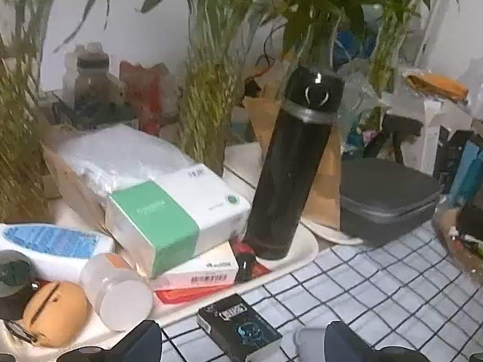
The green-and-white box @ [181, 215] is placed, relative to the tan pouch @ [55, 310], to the right in this shot.
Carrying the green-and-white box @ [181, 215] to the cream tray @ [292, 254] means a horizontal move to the right in the frame.
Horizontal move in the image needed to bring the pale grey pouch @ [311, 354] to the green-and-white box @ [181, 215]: left.
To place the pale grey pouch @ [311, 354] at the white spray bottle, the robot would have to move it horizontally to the left in the image.
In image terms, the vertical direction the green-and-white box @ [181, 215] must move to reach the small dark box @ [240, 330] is down.
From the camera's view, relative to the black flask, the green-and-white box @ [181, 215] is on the left.
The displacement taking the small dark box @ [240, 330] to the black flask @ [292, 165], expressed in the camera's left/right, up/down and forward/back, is 58mm right, 171mm up and 77mm forward.
